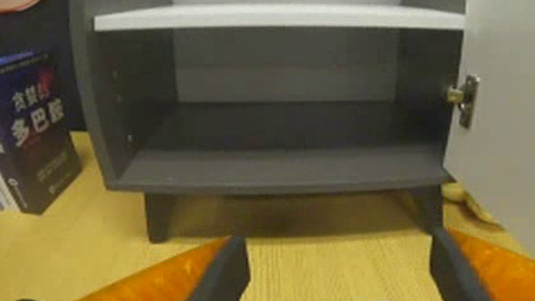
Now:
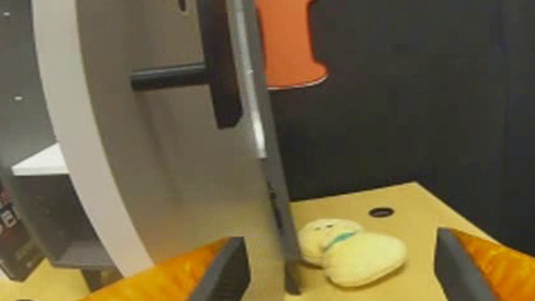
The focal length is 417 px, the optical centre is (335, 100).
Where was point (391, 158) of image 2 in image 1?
hidden
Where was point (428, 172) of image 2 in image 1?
hidden
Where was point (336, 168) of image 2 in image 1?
hidden
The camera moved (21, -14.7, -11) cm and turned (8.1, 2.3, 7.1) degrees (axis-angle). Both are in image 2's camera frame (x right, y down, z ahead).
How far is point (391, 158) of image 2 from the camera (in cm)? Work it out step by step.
Same point in image 1: hidden, so can't triangulate
Depth by eye ≈ 108.8 cm
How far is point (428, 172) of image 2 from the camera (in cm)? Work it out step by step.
Same point in image 1: hidden, so can't triangulate
Depth by eye ≈ 111.7 cm
